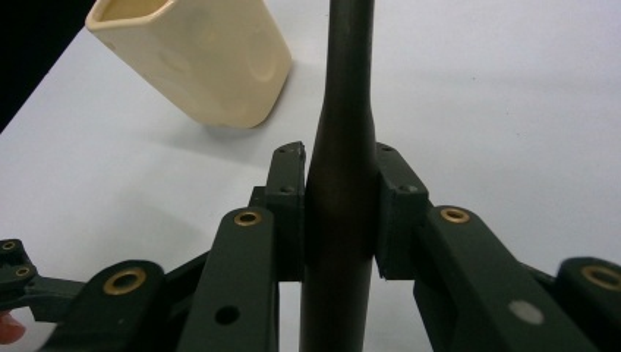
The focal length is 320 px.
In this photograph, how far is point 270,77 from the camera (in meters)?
0.236

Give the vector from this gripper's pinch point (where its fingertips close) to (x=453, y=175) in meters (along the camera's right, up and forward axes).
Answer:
(0.073, 0.007, 0.069)

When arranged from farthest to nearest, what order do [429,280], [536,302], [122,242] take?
[122,242]
[429,280]
[536,302]

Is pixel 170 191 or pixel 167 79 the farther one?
pixel 170 191

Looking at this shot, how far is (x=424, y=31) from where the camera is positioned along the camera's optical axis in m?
0.237

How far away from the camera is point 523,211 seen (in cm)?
16.0

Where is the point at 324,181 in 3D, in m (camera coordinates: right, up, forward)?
(0.004, -0.001, 0.082)

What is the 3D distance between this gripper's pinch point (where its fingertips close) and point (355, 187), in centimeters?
3.1

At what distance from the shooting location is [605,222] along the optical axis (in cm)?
14.5

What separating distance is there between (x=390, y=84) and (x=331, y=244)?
174mm

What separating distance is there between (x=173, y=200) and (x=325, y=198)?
0.206m

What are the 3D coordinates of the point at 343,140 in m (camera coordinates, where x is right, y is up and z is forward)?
(0.008, 0.009, 0.081)

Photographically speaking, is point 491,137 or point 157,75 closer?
point 491,137

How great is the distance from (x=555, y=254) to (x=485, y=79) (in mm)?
111

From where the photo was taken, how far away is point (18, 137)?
0.404 meters

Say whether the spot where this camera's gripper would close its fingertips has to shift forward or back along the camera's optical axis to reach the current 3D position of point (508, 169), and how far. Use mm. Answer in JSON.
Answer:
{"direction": "forward", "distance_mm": 59}

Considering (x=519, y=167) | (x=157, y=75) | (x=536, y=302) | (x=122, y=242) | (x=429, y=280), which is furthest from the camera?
(x=122, y=242)

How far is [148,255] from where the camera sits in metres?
0.238

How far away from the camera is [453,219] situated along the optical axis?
7.3 centimetres

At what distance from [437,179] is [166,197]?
205 millimetres

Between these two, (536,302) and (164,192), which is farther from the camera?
(164,192)

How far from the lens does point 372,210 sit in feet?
0.276

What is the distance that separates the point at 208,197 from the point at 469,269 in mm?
213

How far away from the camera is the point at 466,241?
6.5 cm

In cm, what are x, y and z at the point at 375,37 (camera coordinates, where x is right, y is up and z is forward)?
(5.2, 11.0, 25.3)

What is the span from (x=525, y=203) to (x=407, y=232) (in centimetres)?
12.0

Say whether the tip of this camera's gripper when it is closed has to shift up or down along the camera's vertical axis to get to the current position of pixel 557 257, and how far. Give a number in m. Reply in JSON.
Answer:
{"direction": "down", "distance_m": 0.031}
